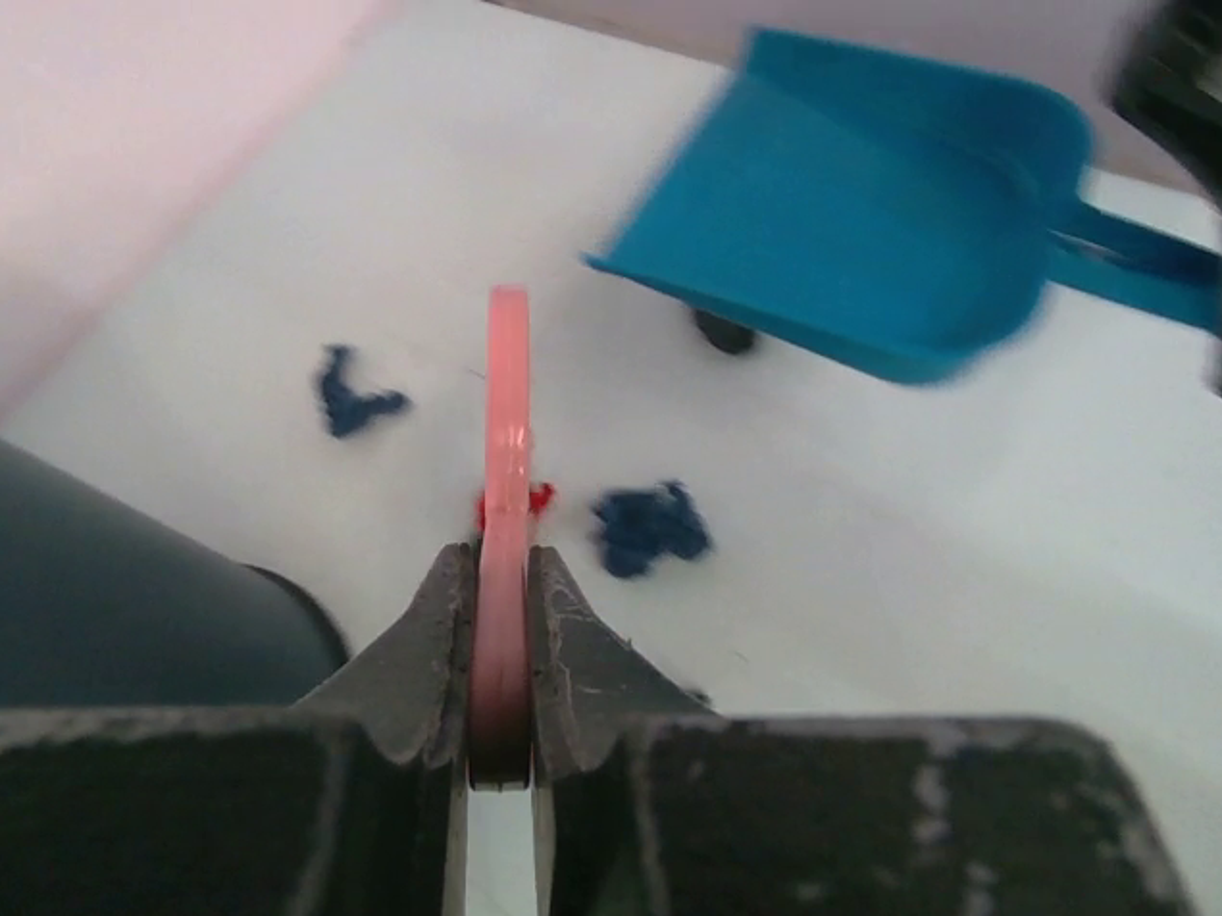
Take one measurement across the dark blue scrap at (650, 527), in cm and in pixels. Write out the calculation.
Real size ≈ 4.7 cm
Edge pixels: (597, 540), (698, 517)
Apparent size = sqrt((698 - 597)^2 + (540 - 517)^2) = 104 px
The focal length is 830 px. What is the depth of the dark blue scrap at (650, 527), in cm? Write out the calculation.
Depth = focal length * real size / apparent size = 830 * 4.7 / 104 = 37.5 cm
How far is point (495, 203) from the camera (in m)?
0.513
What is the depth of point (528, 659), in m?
0.096
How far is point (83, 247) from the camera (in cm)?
56.3
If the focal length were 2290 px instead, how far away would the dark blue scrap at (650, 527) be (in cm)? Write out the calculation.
Depth = focal length * real size / apparent size = 2290 * 4.7 / 104 = 103.5 cm
